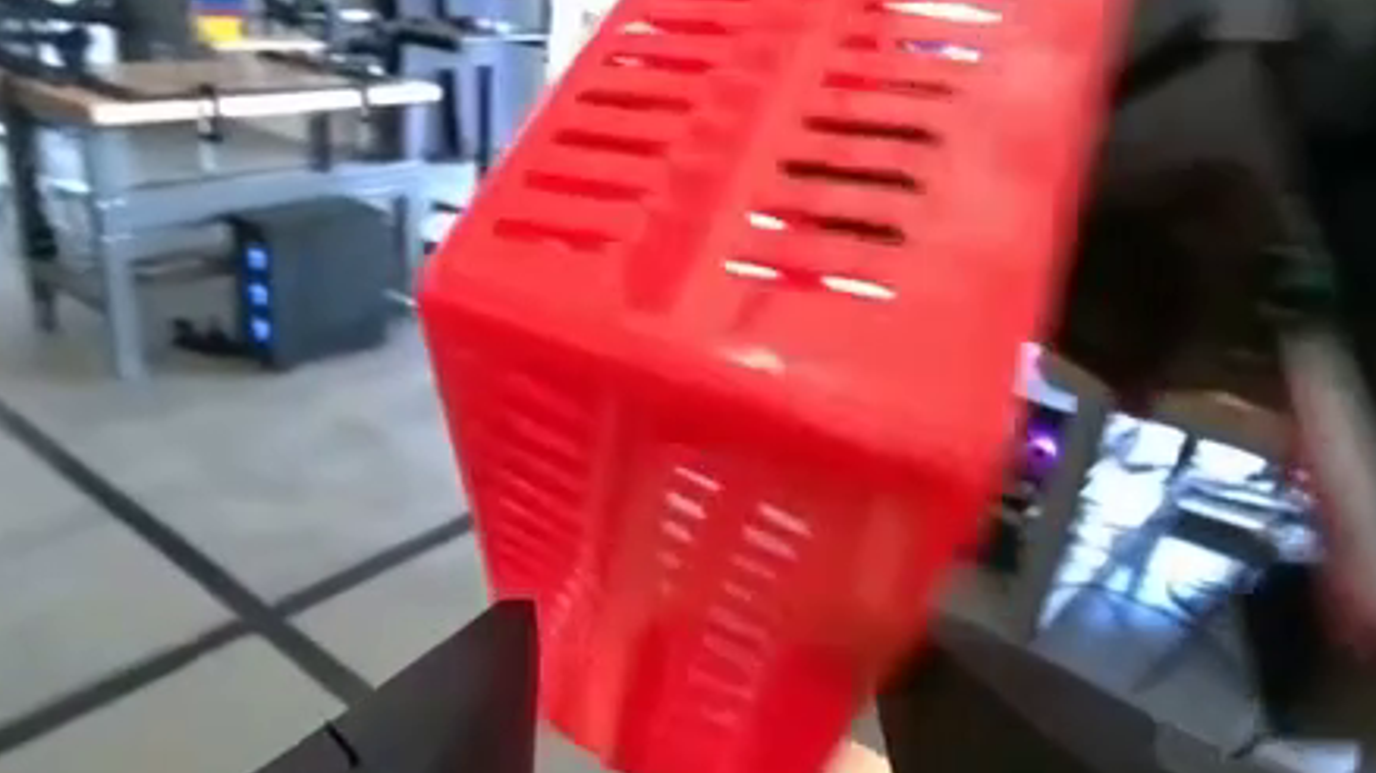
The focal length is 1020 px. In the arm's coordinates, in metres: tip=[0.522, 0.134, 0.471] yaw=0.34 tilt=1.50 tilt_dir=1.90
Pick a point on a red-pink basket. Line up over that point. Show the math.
Red-pink basket: pixel (790, 362)
Where the gripper would land: (703, 642)
Error right in the picture ≈ 0.000 m
Error up in the picture ≈ -0.016 m, ignoring height (the point only appears above the landing spot because of the viewpoint)
Picture right, in the arm's axes = (cos(yaw), sin(yaw)) = (cos(0.34), sin(0.34)) = (0.943, 0.333)
Picture up, in the arm's axes = (-sin(yaw), cos(yaw)) = (-0.333, 0.943)
Move = error right × picture right + error up × picture up = 0.000 × (0.943, 0.333) + (-0.016) × (-0.333, 0.943) = (0.005, -0.015) m
New position = tip + move = (0.522, 0.134) + (0.005, -0.015) = (0.527, 0.119) m
Distance to move = √(0.005² + (-0.015)²) = 0.016 m
Lined up already (within 0.02 m)? 0.016 < 0.02, so yes
